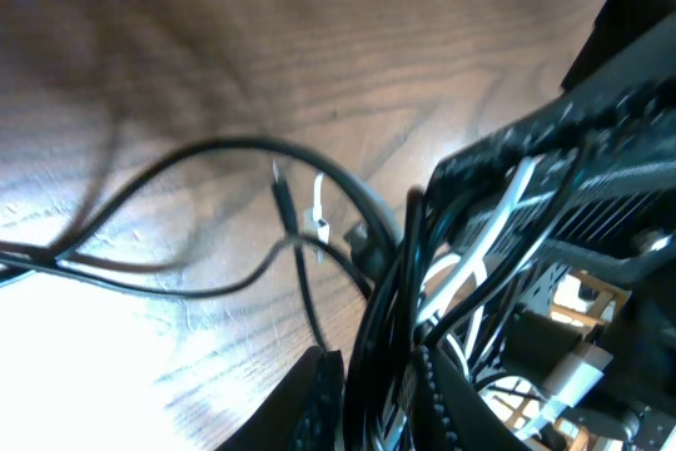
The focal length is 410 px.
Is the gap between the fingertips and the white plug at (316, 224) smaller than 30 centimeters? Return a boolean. True
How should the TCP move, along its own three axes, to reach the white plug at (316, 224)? 3.2 centimeters to the left, 2.4 centimeters down and 12.7 centimeters forward
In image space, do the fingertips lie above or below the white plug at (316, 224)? Below
